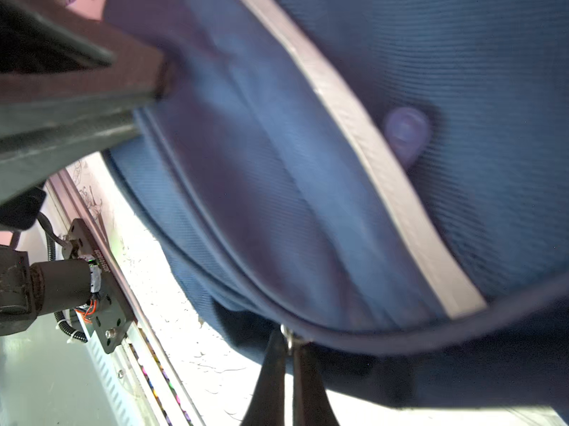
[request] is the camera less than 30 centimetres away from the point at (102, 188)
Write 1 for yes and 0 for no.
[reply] 0
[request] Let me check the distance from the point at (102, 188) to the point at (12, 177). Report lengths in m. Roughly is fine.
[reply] About 0.35 metres, straight-line.
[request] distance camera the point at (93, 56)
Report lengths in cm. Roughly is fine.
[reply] Estimated at 7 centimetres.
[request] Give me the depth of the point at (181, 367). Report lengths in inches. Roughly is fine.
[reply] Depth: 11 inches.
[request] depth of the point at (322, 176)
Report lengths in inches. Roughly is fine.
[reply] Estimated at 3 inches.
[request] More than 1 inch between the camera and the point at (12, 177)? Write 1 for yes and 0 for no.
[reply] 1
